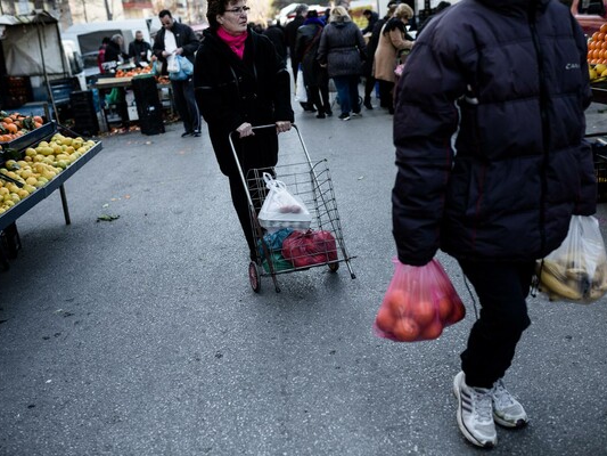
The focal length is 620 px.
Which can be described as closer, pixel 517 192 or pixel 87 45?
pixel 517 192

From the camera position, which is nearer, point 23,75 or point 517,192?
point 517,192

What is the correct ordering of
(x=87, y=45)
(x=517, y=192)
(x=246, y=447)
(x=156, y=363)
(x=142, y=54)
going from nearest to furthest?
(x=517, y=192) < (x=246, y=447) < (x=156, y=363) < (x=142, y=54) < (x=87, y=45)

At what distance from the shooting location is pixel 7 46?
14.3m

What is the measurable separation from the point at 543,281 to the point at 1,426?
277cm

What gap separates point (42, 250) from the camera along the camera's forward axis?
19.9 feet

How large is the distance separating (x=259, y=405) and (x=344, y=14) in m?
9.74

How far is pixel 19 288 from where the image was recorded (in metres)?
5.11

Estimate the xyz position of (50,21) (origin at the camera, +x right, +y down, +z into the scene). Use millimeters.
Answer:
(-5877, -4805, 14413)

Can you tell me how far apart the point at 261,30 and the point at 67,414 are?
14.9 metres

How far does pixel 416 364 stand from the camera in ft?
11.1

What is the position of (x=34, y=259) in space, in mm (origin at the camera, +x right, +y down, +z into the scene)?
(-2521, 294, 5817)

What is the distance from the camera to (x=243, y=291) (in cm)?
461

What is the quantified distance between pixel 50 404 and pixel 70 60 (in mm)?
16436

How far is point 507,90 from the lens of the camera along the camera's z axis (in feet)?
6.93

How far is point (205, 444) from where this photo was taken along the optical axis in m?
2.92

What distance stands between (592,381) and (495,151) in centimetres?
159

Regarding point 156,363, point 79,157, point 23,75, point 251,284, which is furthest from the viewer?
point 23,75

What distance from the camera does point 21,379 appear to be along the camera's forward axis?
12.1 ft

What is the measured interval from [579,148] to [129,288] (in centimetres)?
361

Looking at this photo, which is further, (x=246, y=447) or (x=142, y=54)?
(x=142, y=54)

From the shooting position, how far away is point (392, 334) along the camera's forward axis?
2496 millimetres

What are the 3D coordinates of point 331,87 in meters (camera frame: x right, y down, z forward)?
(0.72, -3.56, 15.65)
